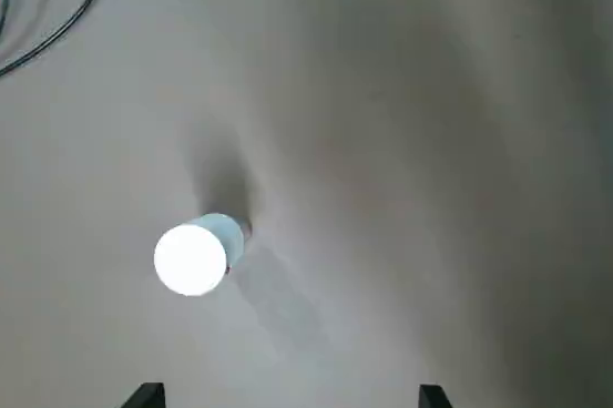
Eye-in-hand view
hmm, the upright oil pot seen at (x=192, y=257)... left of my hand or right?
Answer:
left
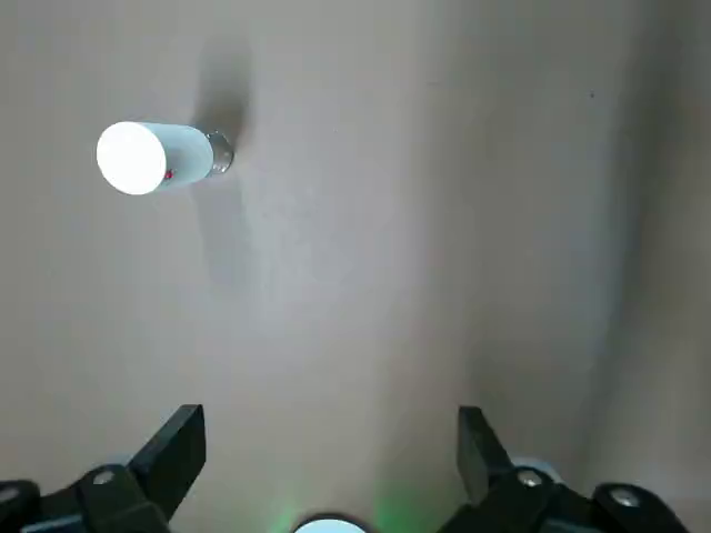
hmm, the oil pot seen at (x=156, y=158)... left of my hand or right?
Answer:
left
